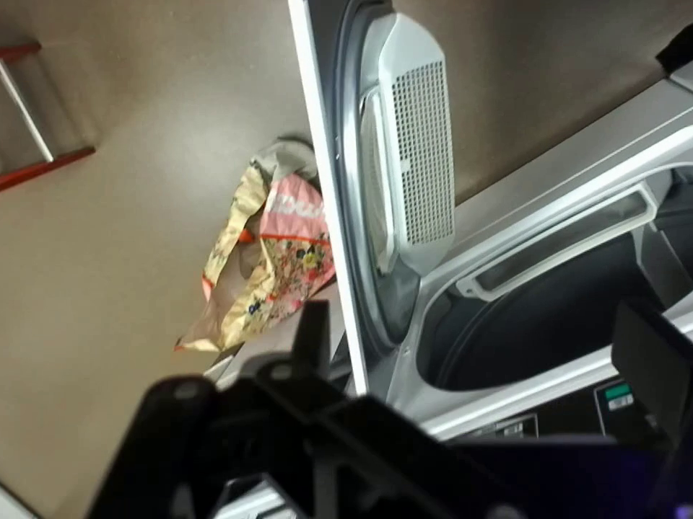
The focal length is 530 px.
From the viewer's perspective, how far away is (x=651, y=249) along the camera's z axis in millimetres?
1001

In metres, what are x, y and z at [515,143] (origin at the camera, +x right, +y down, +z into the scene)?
(0.423, -0.291, 1.311)

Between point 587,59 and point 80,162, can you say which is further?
point 80,162

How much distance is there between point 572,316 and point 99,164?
1.413 metres

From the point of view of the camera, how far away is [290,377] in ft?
0.374

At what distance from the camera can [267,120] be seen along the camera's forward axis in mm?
1442

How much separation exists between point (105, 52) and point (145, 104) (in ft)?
0.544

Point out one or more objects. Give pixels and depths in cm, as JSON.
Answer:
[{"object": "floral bag", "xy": [294, 267], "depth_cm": 151.5}]

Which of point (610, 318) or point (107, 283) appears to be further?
point (107, 283)

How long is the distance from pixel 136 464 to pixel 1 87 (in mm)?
1917

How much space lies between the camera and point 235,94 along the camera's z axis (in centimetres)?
143.3

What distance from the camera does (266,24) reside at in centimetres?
132.5

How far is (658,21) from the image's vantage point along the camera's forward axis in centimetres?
111.0

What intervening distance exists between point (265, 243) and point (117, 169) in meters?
0.583

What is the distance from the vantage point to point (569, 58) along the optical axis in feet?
3.898

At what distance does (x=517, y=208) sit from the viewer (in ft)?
3.453

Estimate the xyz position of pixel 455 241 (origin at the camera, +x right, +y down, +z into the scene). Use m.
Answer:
(0.235, -0.038, 1.126)
